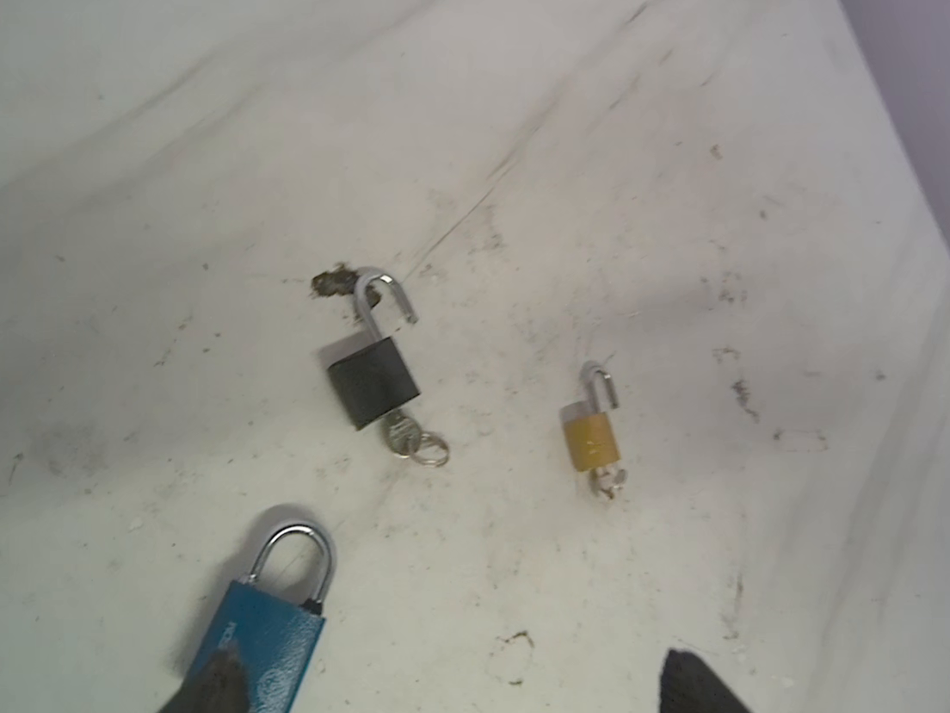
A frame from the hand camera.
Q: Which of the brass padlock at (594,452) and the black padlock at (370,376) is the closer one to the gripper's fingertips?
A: the black padlock
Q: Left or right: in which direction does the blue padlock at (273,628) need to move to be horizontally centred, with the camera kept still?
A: right
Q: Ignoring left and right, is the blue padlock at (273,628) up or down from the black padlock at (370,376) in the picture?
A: down
